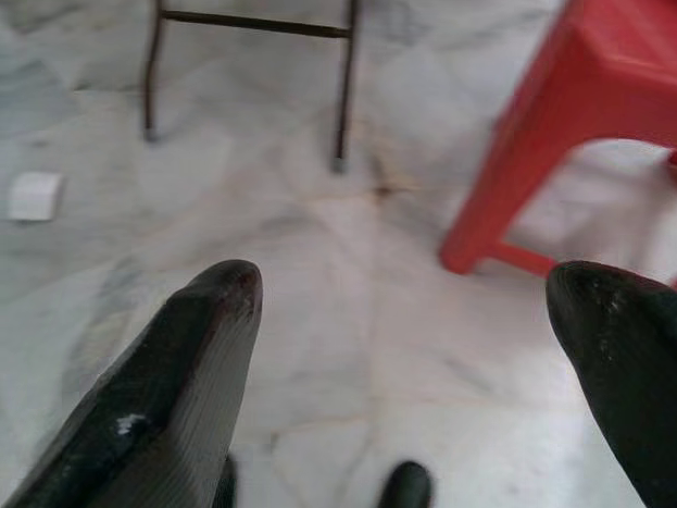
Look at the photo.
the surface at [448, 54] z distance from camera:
893 millimeters.
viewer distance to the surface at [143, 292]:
803 millimeters.
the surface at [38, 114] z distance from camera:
959 millimeters.
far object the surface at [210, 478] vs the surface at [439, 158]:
The surface at [439, 158].
